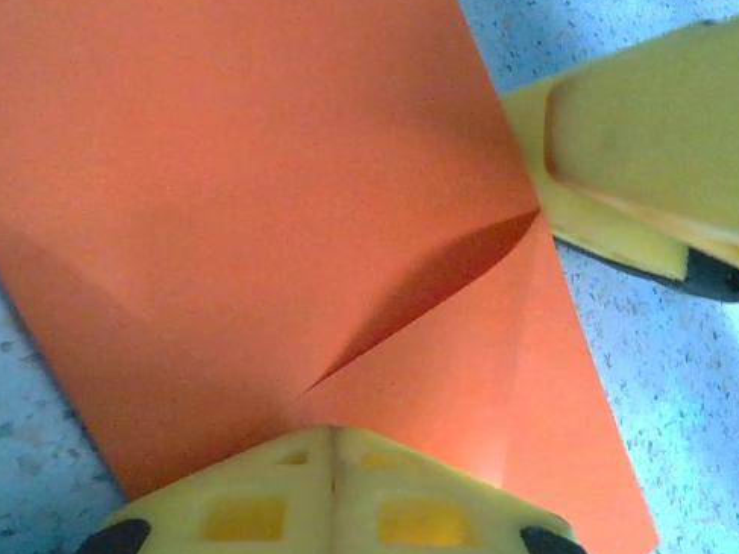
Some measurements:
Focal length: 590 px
<question>Say which is more distant from the camera: point (425,111) or point (40,158).</question>
<answer>point (425,111)</answer>
<question>Estimate the distance that separates point (40,158) and point (425,111). Roughly is fine.</question>
<answer>about 3 inches</answer>
<question>Tell me the distance from the camera to the paper near (220,141). Roughly is fine.</question>
<answer>about 4 inches</answer>
<question>Compute the depth of point (330,105) in camera coordinates. Roughly is fine.</question>
<answer>about 4 inches</answer>
